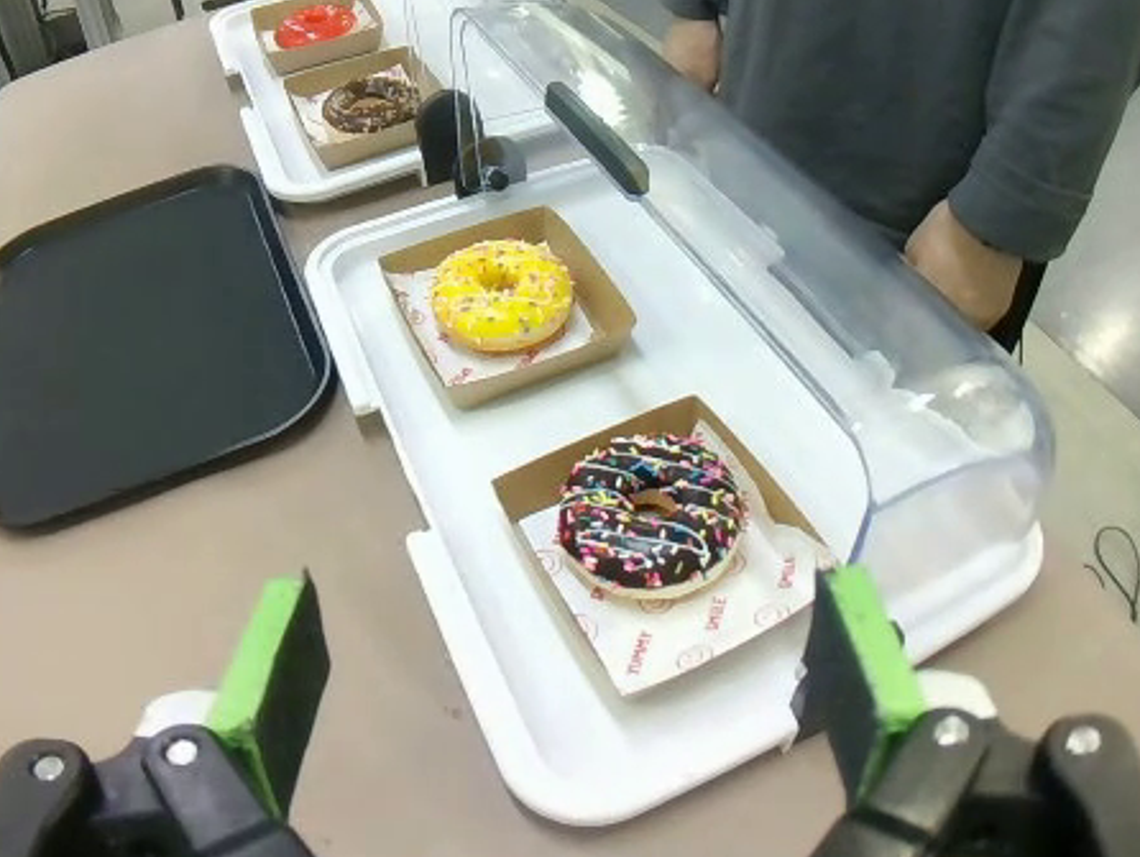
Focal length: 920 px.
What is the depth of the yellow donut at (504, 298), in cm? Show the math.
True size ≈ 8.9 cm
Edges: (433, 296), (571, 296)
Apparent size = 571 − 433 = 138 px
Distance = focal length × true size / apparent size = 920 × 8.9 / 138 = 59.3 cm
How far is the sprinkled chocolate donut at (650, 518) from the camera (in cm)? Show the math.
True size ≈ 9.3 cm
Edges: (561, 516), (745, 516)
Apparent size = 745 − 561 = 184 px
Distance = focal length × true size / apparent size = 920 × 9.3 / 184 = 46.5 cm
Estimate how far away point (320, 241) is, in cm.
70.2
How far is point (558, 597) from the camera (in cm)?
44.1
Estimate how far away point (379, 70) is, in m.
0.876
